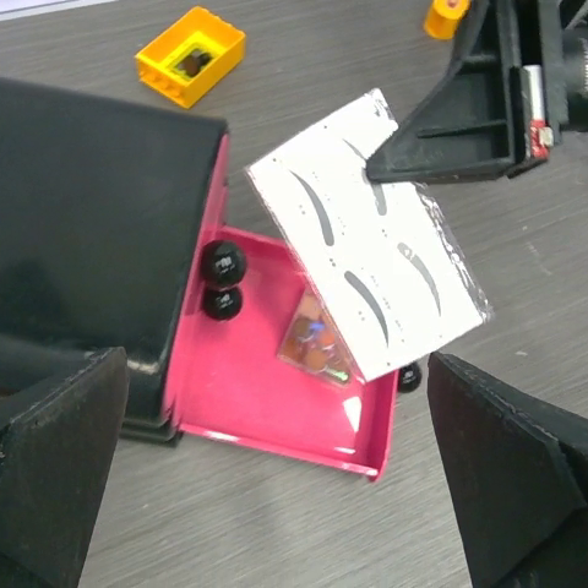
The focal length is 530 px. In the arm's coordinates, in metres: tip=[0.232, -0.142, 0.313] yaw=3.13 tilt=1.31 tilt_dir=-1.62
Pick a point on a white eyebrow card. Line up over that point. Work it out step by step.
White eyebrow card: at (363, 232)
Where the gripper would land: (236, 477)
Gap right in the image: about 0.063 m
Gap up in the image: about 0.119 m
Image right, in the arm's axes = (cos(yaw), sin(yaw)) = (cos(3.13), sin(3.13)) = (-1.000, 0.012)
Image up, in the arm's axes = (-sin(yaw), cos(yaw)) = (-0.012, -1.000)
Move = gap right * image right + gap up * image up = 0.063 * (-1.000, 0.012) + 0.119 * (-0.012, -1.000) = (-0.064, -0.118) m
Goal = tip + move = (0.232, -0.142) + (-0.064, -0.118) = (0.168, -0.260) m
Distance to move = sqrt((-0.064)^2 + (-0.118)^2) = 0.134 m
Lined up before the move (within 0.02 m)? 0.134 >= 0.02, so no
